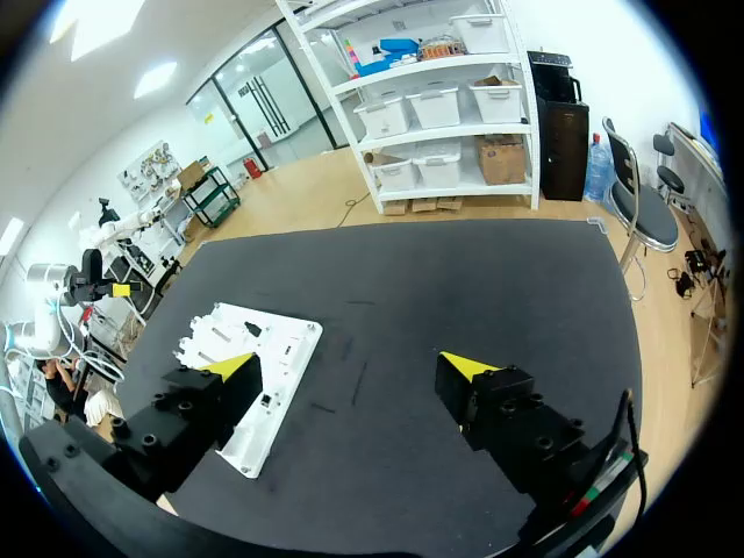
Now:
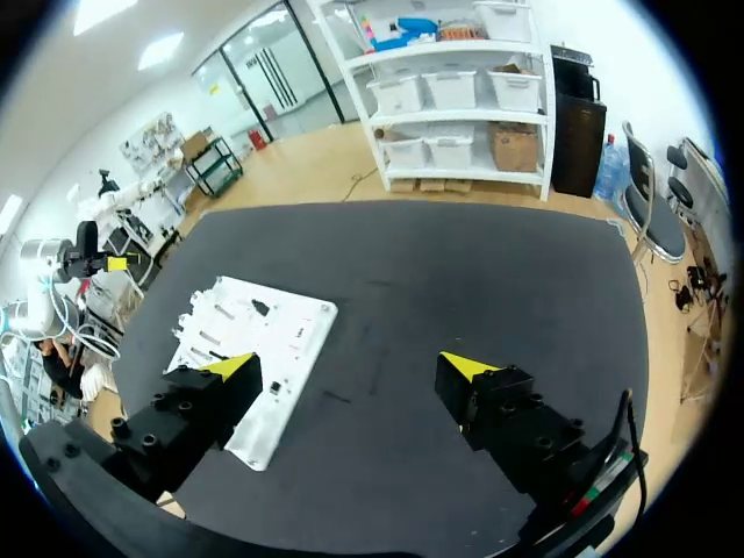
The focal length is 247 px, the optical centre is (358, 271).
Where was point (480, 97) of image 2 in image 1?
[464, 112]
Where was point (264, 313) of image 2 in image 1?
[257, 334]
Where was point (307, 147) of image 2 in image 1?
[301, 174]
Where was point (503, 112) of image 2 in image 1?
[488, 125]
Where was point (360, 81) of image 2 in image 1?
[348, 107]
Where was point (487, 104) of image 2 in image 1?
[471, 119]
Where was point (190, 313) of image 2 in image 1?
[190, 336]
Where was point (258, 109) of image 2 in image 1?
[252, 138]
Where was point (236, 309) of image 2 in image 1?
[232, 332]
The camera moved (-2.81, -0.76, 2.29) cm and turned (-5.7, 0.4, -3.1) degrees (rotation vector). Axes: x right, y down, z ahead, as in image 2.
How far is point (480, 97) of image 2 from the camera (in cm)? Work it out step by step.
In image 1: (464, 112)
Lens distortion: too large to triangulate
Estimated depth ≈ 97.7 cm
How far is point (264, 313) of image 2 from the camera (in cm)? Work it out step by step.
In image 1: (257, 334)
Lens distortion: too large to triangulate
Estimated depth ≈ 36.7 cm
